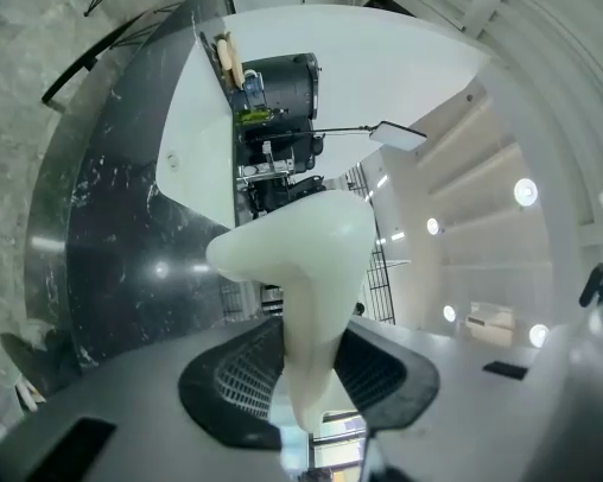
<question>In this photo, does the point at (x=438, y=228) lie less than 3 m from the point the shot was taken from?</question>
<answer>no</answer>
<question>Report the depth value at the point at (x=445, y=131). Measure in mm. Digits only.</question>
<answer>4240</answer>
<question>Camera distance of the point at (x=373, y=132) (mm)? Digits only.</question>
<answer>1260</answer>
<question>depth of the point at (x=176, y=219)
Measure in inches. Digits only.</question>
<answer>8.5</answer>
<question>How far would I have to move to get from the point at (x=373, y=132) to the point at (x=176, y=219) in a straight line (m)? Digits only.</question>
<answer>1.553</answer>
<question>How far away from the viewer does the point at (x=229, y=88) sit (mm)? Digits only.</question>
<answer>477</answer>
